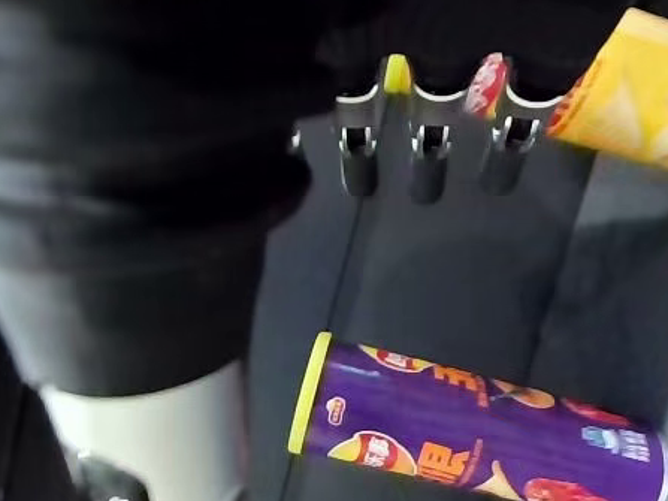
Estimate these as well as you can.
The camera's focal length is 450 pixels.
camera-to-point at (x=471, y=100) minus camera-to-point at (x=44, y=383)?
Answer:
0.172m
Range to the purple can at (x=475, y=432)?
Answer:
0.205m
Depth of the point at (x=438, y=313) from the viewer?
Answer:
0.415m
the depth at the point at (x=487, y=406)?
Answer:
0.211m
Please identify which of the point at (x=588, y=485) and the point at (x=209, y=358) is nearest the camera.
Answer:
the point at (x=209, y=358)
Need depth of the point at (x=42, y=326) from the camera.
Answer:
0.057m
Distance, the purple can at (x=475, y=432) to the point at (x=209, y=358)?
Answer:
0.177m
